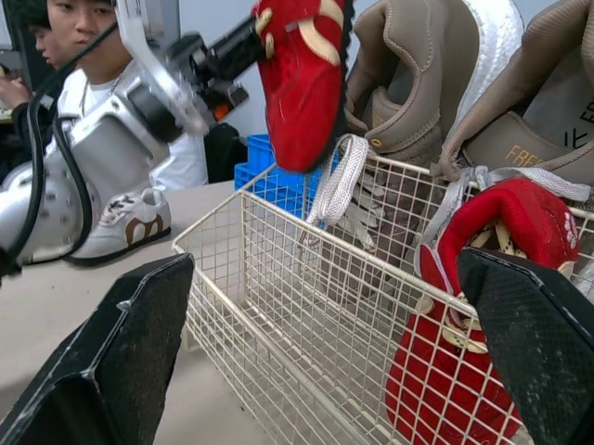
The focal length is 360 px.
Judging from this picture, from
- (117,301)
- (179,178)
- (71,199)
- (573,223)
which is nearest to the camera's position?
(117,301)

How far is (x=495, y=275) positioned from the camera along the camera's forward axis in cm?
8.3

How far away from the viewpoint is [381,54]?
246 millimetres

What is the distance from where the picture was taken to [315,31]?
23.3 centimetres

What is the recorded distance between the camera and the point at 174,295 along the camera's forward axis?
0.283 ft

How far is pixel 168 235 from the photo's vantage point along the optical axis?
53.9 cm

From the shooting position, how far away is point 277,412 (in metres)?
0.268

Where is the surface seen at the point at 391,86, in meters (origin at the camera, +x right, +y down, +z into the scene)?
(0.071, -0.104, 0.267)

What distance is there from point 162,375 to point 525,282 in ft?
0.256

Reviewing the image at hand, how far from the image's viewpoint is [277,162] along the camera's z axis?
26.0cm

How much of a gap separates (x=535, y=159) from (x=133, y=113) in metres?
0.246

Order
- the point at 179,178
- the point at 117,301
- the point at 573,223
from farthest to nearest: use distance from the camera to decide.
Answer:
the point at 179,178 → the point at 573,223 → the point at 117,301

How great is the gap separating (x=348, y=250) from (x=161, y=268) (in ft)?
0.482

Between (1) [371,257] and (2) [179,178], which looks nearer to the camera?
(1) [371,257]

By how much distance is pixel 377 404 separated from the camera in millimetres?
282

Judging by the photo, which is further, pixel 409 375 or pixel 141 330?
pixel 409 375

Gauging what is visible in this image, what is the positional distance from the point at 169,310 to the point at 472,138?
8.02 inches

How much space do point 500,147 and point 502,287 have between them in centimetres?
16.0

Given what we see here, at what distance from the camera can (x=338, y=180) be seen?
0.258 metres

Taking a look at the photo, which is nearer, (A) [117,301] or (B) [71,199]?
(A) [117,301]

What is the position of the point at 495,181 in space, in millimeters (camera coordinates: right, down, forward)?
(116, -26, 207)

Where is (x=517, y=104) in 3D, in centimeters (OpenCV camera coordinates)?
(13.2, -7.3, 21.0)

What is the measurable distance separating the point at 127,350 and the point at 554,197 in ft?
0.590
